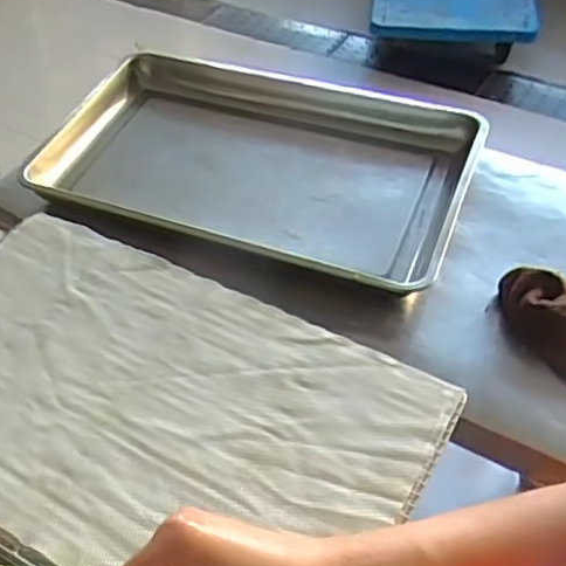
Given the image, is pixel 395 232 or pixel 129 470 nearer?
pixel 129 470

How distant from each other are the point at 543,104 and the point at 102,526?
236.4 centimetres

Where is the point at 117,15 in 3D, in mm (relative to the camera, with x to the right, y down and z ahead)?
(-618, -965, 2654)

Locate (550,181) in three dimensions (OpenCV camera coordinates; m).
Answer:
(0.353, -0.128, 1.050)

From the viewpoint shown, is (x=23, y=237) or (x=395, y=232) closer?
(x=23, y=237)

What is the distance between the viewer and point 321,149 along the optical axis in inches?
44.00

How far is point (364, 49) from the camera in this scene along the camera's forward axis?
8.494ft

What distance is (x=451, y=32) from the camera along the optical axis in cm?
252.4

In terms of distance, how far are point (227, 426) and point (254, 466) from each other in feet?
0.182

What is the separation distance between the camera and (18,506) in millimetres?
609

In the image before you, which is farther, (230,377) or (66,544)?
(230,377)

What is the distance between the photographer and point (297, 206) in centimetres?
101.7

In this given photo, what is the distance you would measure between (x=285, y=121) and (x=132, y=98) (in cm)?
24.2

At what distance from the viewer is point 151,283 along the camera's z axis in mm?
834

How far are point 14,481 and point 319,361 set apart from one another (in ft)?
1.133

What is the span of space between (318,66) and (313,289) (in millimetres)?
1970

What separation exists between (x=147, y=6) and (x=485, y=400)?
2.292 metres

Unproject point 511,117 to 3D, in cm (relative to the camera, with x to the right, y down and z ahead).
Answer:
(67.6, -48.5, 237.9)

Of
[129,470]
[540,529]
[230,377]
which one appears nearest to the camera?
[540,529]

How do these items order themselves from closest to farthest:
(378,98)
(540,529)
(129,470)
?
1. (540,529)
2. (129,470)
3. (378,98)

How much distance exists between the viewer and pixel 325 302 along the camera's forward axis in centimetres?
87.8

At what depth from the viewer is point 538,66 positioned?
2.507 metres

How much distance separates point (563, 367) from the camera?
81.6 centimetres
